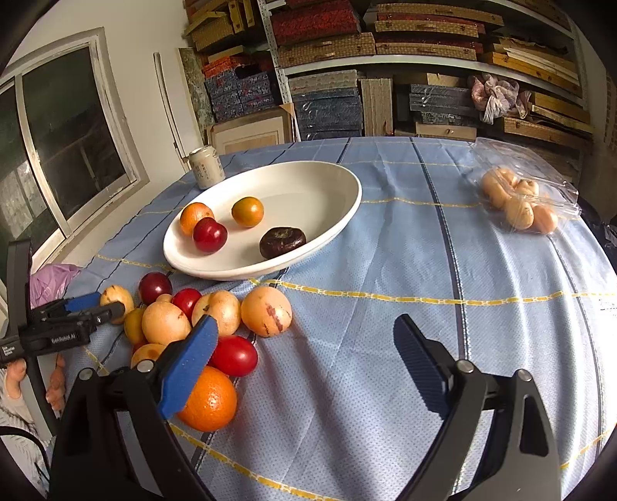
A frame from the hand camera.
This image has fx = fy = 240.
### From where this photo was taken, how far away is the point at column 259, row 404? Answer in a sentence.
The point at column 259, row 404 lies at roughly 13.4 centimetres from the camera.

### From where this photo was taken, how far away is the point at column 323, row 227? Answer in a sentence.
The point at column 323, row 227 lies at roughly 26.1 centimetres from the camera.

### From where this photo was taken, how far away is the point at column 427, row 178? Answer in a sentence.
The point at column 427, row 178 lies at roughly 33.1 centimetres from the camera.

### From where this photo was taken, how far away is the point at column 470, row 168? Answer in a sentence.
The point at column 470, row 168 lies at roughly 33.8 centimetres from the camera.

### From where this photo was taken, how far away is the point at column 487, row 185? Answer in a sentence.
The point at column 487, row 185 lies at roughly 25.1 centimetres from the camera.

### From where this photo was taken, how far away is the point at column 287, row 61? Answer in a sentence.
The point at column 287, row 61 lies at roughly 99.2 centimetres from the camera.

